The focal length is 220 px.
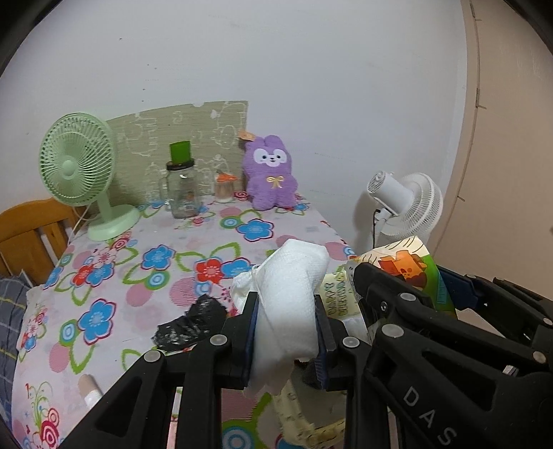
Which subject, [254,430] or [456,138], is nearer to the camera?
[254,430]

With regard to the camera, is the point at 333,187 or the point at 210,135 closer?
the point at 210,135

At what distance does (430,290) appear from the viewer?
9.7cm

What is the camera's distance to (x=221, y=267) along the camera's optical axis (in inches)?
14.82

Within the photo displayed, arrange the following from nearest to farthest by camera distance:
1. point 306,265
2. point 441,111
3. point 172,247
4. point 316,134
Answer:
point 306,265 → point 172,247 → point 316,134 → point 441,111

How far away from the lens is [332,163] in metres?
0.734

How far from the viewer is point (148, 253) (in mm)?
398

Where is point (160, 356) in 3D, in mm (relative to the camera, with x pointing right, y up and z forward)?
(-42, -45, 59)

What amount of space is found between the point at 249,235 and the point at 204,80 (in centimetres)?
44.7

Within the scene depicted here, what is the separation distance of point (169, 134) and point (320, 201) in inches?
21.93

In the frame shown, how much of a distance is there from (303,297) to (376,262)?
5.5cm

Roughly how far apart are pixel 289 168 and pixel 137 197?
0.471m

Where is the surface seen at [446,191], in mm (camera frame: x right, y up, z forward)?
(926, 206, 936)

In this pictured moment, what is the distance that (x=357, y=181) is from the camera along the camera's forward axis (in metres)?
0.798

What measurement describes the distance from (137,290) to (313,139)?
636mm

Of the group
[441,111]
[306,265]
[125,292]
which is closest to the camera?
[306,265]

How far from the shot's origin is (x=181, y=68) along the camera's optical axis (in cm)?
45.2

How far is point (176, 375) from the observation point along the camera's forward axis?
5.8 centimetres

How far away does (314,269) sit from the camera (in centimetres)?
11.1

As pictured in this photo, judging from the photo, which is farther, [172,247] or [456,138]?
[456,138]

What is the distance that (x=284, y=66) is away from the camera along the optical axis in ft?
1.729

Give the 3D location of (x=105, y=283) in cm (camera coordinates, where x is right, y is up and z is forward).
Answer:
(-32.5, -10.3, 31.4)

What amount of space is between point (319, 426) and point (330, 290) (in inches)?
6.10
